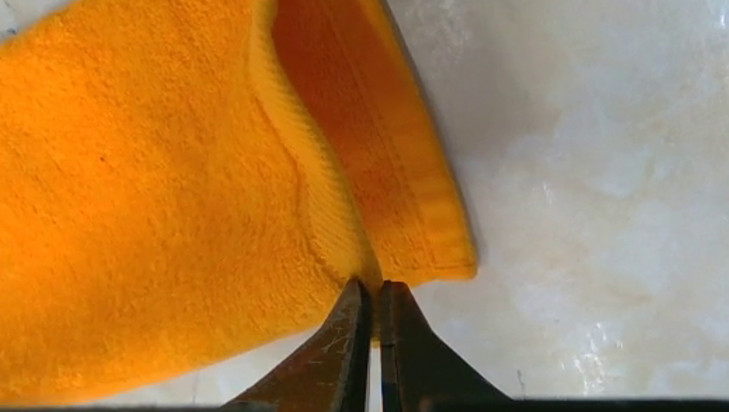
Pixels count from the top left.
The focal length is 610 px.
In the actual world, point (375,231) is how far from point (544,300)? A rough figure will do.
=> My estimate is 2in.
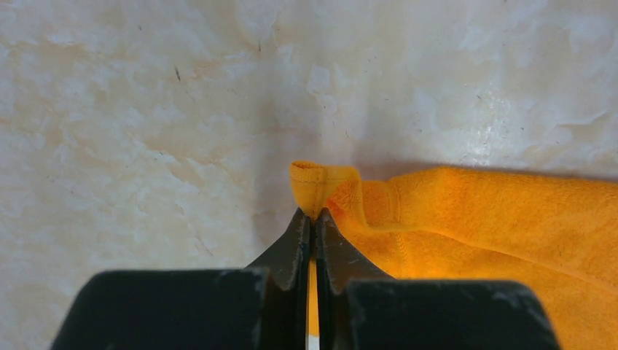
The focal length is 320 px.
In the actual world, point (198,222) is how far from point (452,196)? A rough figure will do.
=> My estimate is 7in.
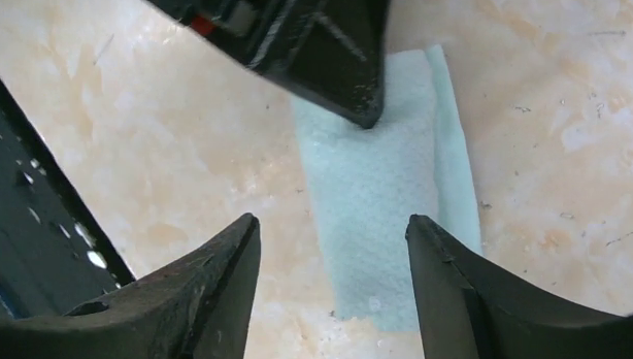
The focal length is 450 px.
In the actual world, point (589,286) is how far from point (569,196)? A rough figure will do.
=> My estimate is 2in.
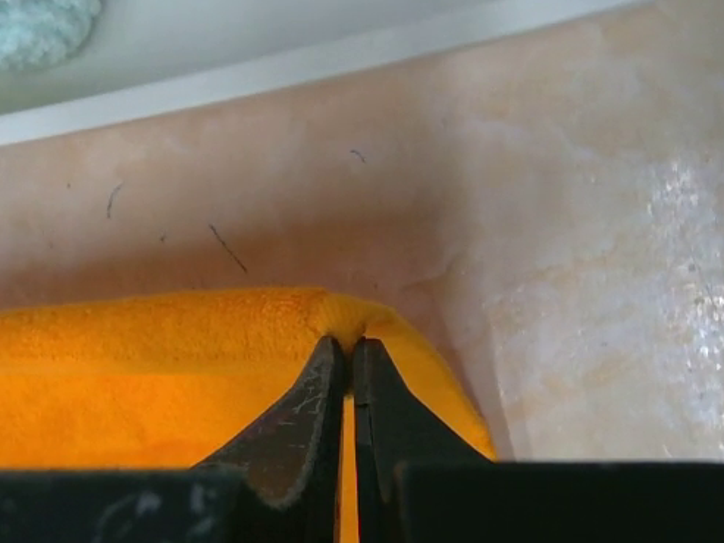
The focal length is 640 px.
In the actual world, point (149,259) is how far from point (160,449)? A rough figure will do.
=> My estimate is 3in.
